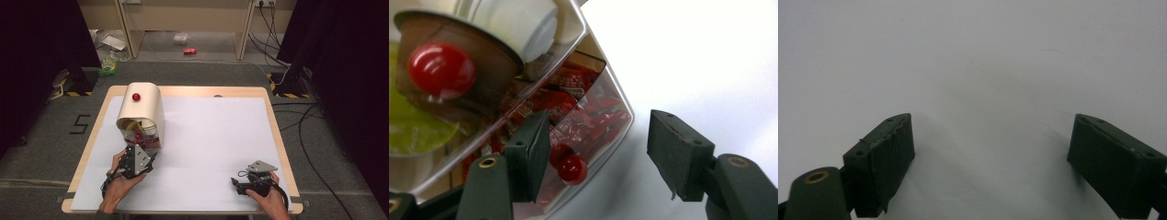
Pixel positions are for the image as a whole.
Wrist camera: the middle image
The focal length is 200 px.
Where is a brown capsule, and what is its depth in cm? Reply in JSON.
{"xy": [493, 69], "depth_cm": 8.2}
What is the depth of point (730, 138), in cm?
13.7
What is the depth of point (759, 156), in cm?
12.3
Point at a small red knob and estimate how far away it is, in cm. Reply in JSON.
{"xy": [572, 168], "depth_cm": 11.3}
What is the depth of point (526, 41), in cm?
8.9
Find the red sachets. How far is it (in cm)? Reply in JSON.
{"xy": [572, 107], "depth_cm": 12.5}
